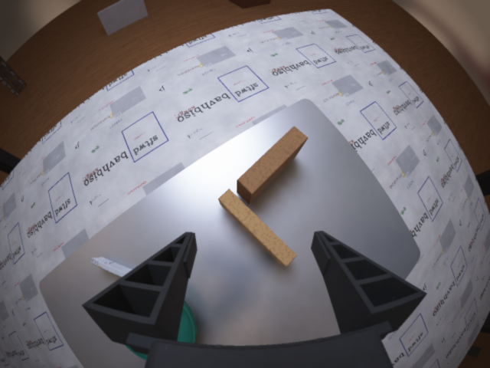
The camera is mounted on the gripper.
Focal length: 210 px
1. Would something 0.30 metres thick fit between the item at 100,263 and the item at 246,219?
No
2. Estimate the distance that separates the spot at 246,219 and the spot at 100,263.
0.20 metres
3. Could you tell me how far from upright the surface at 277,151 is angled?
90°
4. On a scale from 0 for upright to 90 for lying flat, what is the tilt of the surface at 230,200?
90°
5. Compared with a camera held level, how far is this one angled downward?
74°
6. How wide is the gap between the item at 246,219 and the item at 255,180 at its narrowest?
0.01 metres
